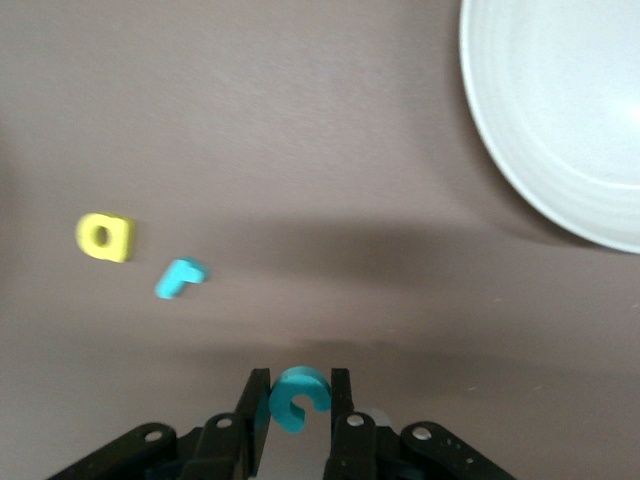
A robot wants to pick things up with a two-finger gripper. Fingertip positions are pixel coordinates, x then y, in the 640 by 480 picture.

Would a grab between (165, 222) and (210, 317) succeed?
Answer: Yes

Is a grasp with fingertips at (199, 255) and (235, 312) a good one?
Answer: No

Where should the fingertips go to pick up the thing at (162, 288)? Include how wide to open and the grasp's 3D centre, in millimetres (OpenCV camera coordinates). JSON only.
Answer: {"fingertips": [[162, 246], [197, 304]], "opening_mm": 37, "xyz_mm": [-78, 17, 212]}

